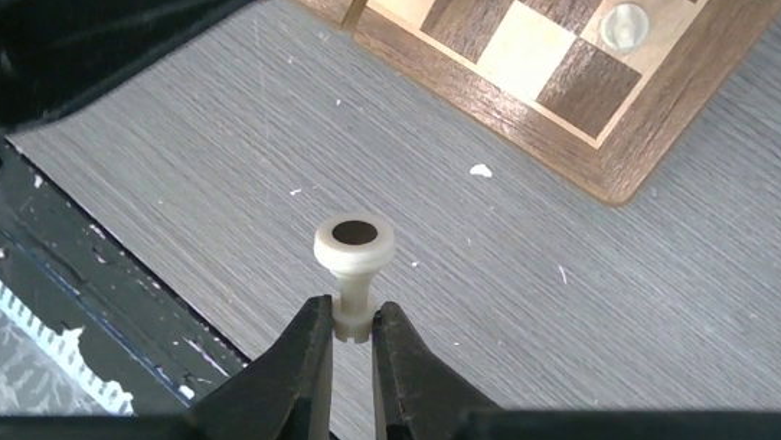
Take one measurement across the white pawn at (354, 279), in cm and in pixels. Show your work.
True size ≈ 2.8 cm
Endpoints: (354, 214), (354, 341)
Size in the image = 341 - 214 = 127 px
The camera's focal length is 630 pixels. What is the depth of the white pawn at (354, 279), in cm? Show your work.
Depth = focal length · true size / size in the image = 630 · 2.8 / 127 = 13.9 cm
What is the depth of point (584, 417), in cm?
3.4
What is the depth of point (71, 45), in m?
0.11
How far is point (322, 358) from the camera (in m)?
0.11
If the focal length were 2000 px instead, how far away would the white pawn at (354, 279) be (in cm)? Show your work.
Depth = focal length · true size / size in the image = 2000 · 2.8 / 127 = 44.1 cm
